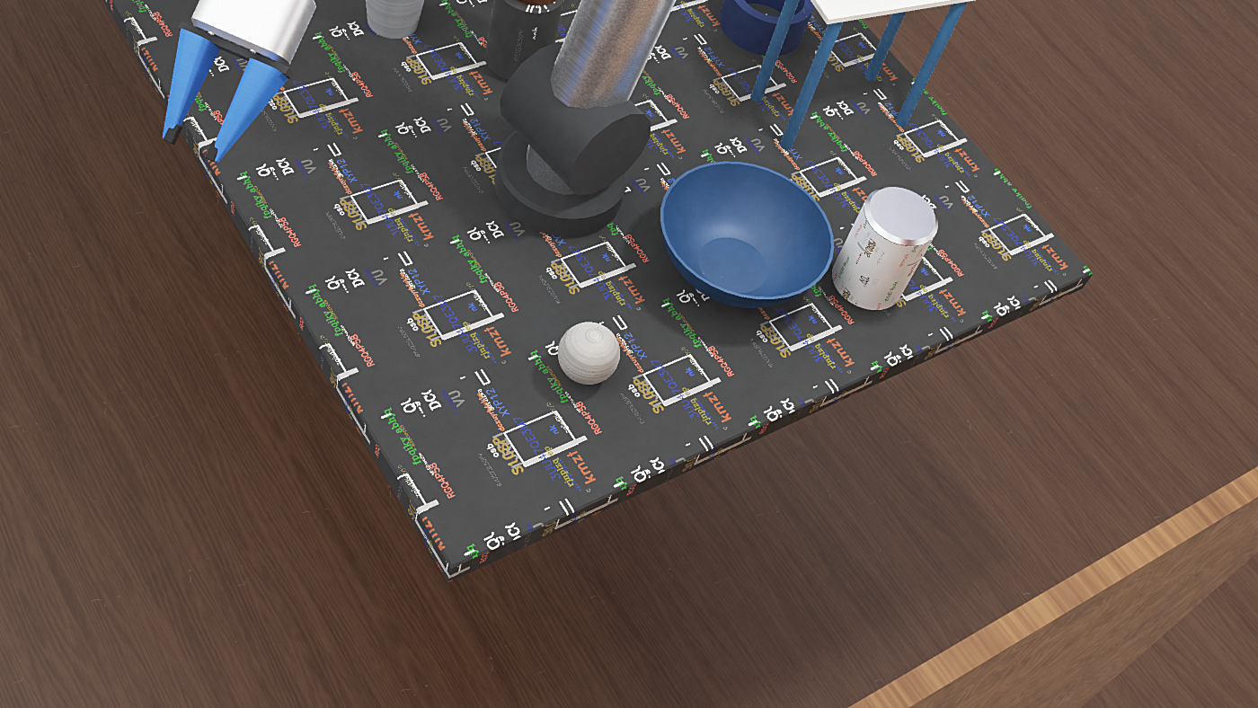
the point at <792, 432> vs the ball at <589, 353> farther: The point at <792, 432>
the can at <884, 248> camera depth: 1.40 m
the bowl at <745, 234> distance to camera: 1.50 m
